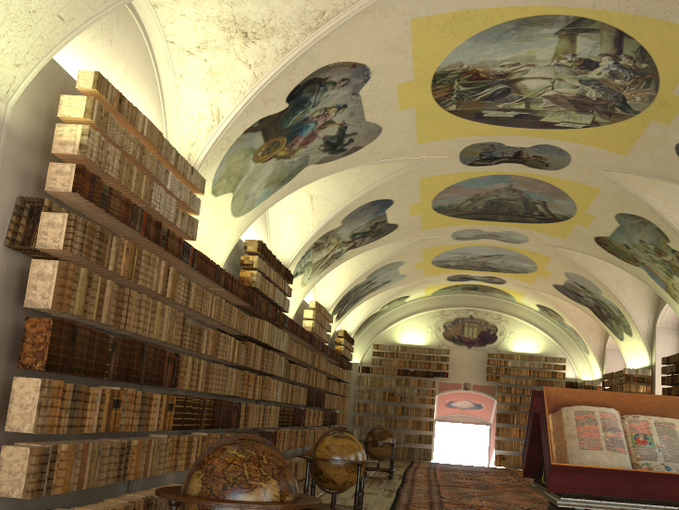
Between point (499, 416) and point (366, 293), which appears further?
point (499, 416)

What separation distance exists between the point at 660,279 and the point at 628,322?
558cm

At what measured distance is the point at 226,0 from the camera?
421 inches

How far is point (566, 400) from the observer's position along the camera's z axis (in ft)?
19.8

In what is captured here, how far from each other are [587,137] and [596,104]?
1.66 metres

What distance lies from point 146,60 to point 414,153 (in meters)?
7.34

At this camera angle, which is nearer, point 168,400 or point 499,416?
point 168,400

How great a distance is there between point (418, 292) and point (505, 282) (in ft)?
14.0

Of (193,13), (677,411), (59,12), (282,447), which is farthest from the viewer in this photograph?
(282,447)

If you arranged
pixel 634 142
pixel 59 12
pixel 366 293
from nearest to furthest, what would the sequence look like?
pixel 59 12 < pixel 634 142 < pixel 366 293

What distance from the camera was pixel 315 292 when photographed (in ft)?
90.4

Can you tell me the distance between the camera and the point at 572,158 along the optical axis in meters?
17.3

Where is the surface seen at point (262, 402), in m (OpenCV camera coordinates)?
(-1.83, 3.52, 19.83)

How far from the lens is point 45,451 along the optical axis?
25.4 feet

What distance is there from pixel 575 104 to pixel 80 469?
34.1ft

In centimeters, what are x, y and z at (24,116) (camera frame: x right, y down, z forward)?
(-307, -136, 823)

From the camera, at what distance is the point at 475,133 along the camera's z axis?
16526 mm

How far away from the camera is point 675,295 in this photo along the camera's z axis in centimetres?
2150

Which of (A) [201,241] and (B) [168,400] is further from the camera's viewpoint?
(A) [201,241]

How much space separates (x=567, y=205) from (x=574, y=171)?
2628 mm

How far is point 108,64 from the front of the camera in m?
10.1

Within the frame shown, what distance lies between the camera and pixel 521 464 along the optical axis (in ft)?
111

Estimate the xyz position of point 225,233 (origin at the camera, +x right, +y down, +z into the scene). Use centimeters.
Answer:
(-203, -38, 1485)
